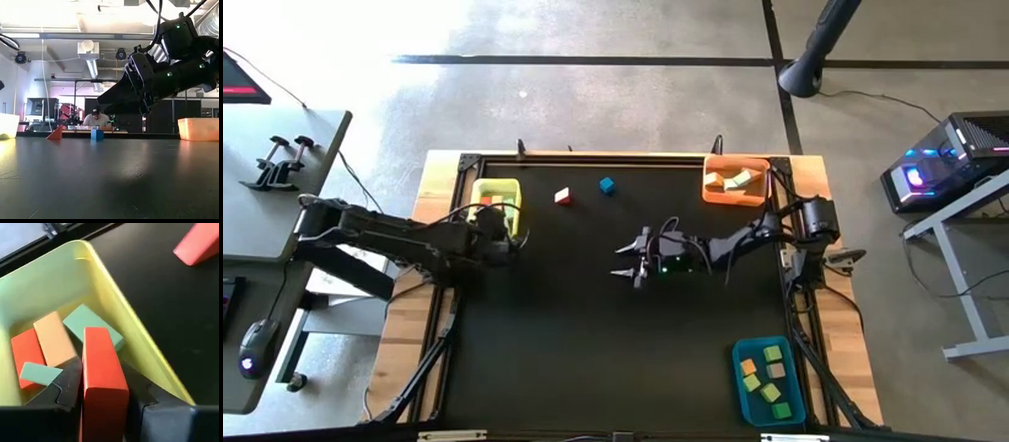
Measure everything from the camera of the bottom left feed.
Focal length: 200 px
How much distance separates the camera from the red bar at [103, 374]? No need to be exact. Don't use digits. seven centimetres
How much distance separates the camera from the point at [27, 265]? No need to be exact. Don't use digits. eighteen centimetres
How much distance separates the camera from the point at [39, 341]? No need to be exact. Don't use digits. twenty centimetres
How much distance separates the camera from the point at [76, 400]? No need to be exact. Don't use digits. six centimetres
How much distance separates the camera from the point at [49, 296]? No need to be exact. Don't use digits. twenty-two centimetres
